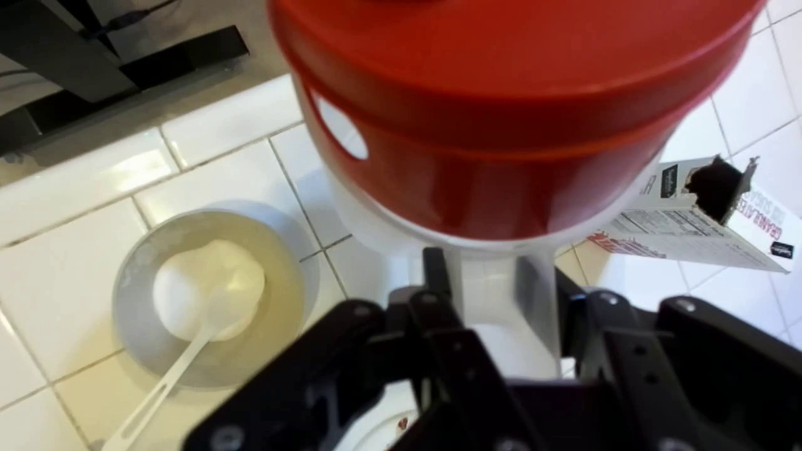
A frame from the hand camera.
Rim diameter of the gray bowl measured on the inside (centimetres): 11.3
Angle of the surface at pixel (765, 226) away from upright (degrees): 89
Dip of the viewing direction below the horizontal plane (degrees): 75
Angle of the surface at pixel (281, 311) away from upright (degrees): 28
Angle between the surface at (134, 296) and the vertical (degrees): 21
